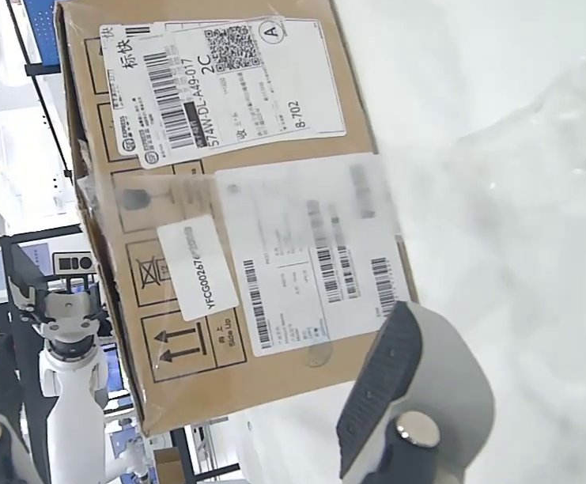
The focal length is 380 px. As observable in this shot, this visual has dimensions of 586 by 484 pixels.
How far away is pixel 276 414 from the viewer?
50.4 cm

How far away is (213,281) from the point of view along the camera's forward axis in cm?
19.9

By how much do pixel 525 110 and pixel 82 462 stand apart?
0.620 metres

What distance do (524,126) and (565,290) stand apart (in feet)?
0.207

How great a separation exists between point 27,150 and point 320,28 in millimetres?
6113

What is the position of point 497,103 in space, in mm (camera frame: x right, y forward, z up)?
(79, 174, 53)

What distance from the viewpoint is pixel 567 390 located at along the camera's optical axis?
16.4 centimetres

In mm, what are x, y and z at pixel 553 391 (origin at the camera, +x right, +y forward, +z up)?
(105, 170, -62)

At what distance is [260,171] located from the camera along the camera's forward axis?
0.222 m

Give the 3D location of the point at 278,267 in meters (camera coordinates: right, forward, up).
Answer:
(-0.009, 0.213, -0.017)

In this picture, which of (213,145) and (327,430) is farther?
(327,430)

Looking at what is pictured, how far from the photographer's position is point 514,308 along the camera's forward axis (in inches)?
7.14

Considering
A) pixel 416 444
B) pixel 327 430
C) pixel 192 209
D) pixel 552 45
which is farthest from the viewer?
pixel 327 430

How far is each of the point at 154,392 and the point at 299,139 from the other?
0.540 feet

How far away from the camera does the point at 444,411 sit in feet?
0.265

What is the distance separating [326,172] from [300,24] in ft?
0.313

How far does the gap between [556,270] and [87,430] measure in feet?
1.901

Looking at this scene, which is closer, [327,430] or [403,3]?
[403,3]

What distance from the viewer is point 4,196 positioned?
190.92 inches

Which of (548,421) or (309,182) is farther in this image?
(309,182)

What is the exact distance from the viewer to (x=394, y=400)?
0.083 meters

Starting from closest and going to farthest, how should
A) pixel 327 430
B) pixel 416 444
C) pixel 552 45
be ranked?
pixel 416 444, pixel 552 45, pixel 327 430

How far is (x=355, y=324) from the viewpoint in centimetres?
22.0
